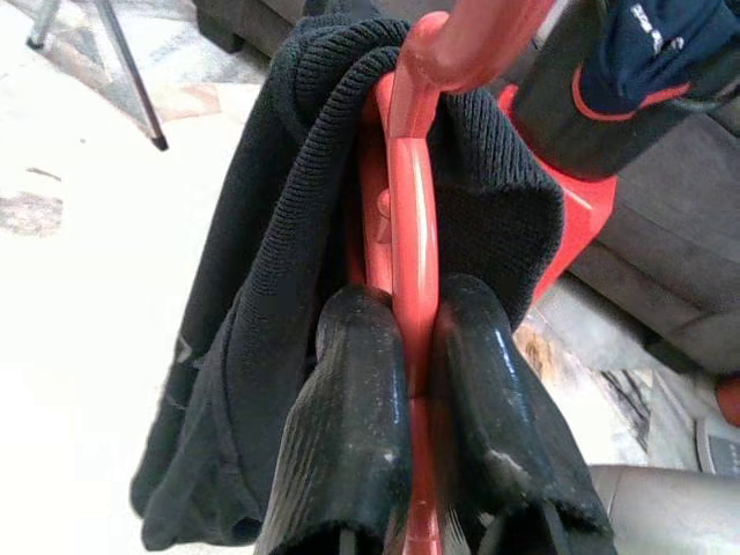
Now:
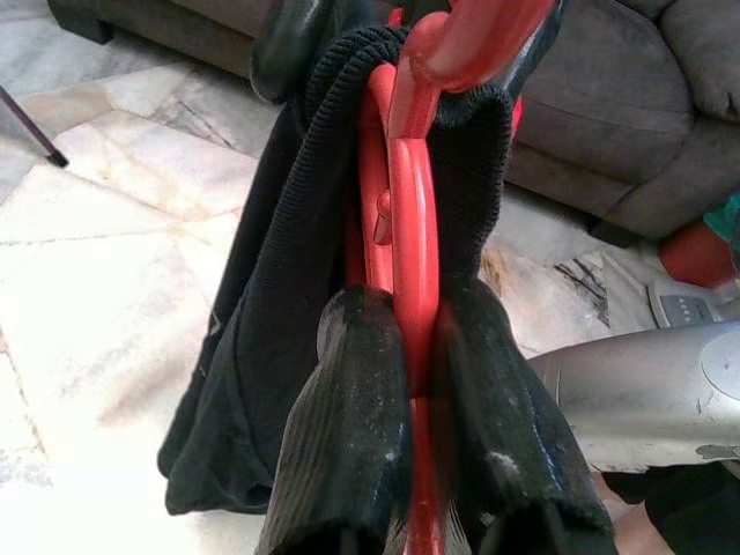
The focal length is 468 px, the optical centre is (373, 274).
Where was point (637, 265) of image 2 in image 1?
[690, 396]
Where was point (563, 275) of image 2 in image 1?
[608, 384]
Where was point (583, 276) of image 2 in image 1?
[629, 391]
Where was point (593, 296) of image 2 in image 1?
[636, 415]
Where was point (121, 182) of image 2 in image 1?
[210, 178]
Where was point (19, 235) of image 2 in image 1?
[106, 201]
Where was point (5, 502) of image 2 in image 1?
[15, 448]
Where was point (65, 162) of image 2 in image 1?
[165, 147]
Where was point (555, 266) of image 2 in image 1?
[602, 372]
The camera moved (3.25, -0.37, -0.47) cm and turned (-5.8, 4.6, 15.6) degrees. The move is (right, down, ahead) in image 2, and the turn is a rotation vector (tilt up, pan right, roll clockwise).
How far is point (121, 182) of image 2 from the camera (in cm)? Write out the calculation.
Match in image 1: (210, 178)
Lens distortion: small
Without the rotation = (210, 178) rotated by (5.8, -4.6, -15.6) degrees = (135, 180)
Parallax in x = 135 - 121 = 14 px
Pixels from centre = 135 - 373 = -238 px
Depth = (focal length * move right - pixels from centre * move ahead) / parallax = (468 * 3.25 - (-238) * (-0.47)) / 14 = (1521 - 111.86) / 14 = 1409.14 / 14 = 100.7 cm
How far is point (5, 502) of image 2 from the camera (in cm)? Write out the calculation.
Match in image 1: (15, 448)
Lens distortion: small
Without the rotation = (15, 448) rotated by (5.8, -4.6, -15.6) degrees = (26, 500)
Parallax in x = 26 - 5 = 21 px
Pixels from centre = 26 - 373 = -347 px
Depth = (focal length * move right - pixels from centre * move ahead) / parallax = (468 * 3.25 - (-347) * (-0.47)) / 21 = (1521 - 163.09) / 21 = 1357.91 / 21 = 64.7 cm
